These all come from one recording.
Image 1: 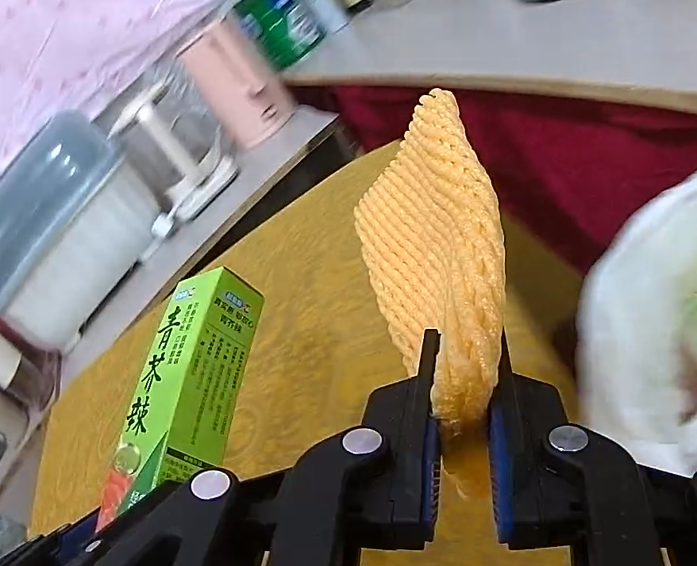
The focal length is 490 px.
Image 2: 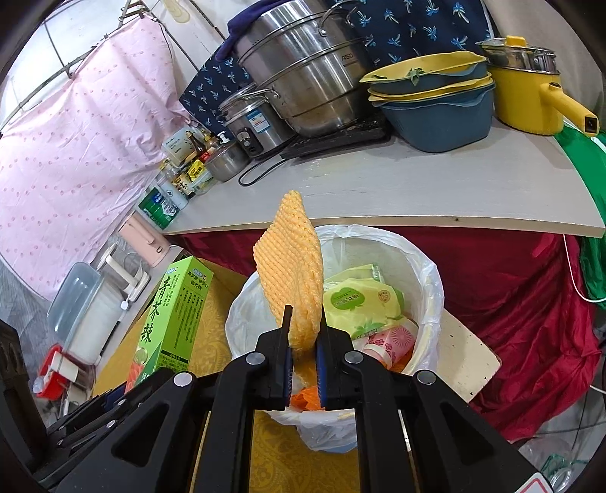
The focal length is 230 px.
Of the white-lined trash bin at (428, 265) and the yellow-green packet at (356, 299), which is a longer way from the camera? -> The yellow-green packet
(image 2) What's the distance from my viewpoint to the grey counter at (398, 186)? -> 305 millimeters
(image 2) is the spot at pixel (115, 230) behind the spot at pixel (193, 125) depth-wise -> No
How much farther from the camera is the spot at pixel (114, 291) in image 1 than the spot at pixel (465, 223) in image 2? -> 659 millimeters
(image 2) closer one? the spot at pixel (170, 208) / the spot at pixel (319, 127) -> The spot at pixel (319, 127)
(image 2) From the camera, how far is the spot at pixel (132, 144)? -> 868 millimeters
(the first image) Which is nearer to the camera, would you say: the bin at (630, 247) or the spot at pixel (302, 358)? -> The bin at (630, 247)
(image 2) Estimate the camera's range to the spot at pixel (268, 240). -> 188 millimeters
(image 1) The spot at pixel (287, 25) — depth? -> 913 millimeters
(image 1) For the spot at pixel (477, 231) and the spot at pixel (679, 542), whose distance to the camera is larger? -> The spot at pixel (477, 231)
